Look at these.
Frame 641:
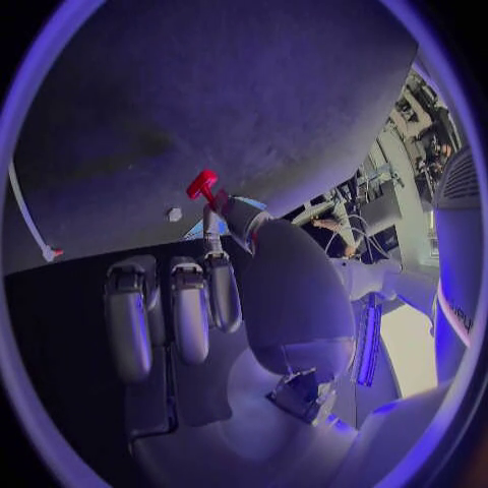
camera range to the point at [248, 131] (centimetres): 14.0
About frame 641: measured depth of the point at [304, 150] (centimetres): 20.9
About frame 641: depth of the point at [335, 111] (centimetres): 13.3
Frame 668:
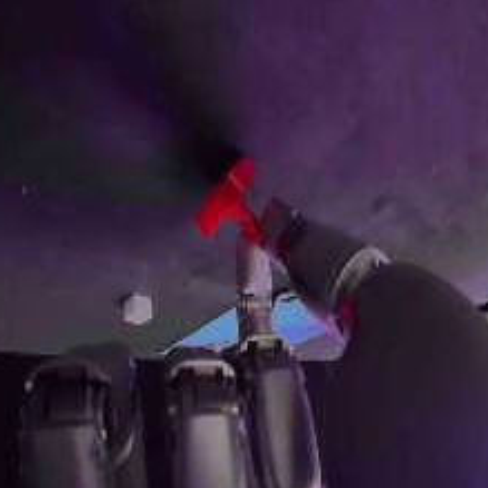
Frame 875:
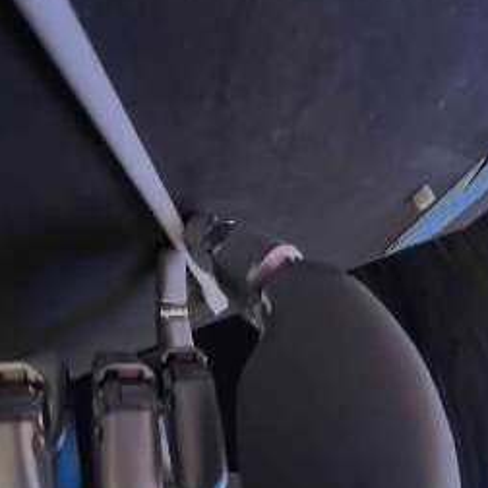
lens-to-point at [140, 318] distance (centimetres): 18.2
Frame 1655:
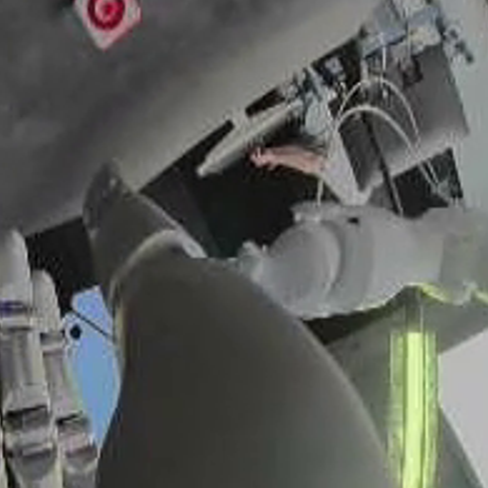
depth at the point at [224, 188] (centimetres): 275.5
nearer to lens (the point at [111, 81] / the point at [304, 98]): point at [111, 81]
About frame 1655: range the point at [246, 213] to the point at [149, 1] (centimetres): 257.8
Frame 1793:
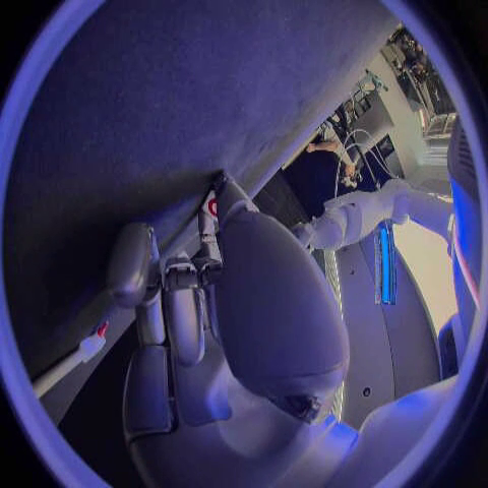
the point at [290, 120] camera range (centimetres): 13.4
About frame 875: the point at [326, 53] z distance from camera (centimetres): 8.4
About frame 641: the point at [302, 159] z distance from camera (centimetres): 23.7
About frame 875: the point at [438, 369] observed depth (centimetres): 83.8
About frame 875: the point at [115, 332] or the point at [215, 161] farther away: point at [115, 332]
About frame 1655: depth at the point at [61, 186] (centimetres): 36.0
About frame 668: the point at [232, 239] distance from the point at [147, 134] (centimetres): 8.3
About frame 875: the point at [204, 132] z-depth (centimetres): 9.2
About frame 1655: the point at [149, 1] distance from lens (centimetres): 18.9
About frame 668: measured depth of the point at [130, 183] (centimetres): 13.2
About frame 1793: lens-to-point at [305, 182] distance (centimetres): 228.9
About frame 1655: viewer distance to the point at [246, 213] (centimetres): 276.5
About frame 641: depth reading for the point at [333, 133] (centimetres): 18.1
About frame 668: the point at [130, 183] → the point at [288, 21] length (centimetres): 8.4
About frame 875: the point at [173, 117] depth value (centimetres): 8.1
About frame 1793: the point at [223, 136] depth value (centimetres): 7.0
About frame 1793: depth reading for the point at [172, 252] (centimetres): 16.6
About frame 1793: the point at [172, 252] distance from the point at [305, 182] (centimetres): 265.1
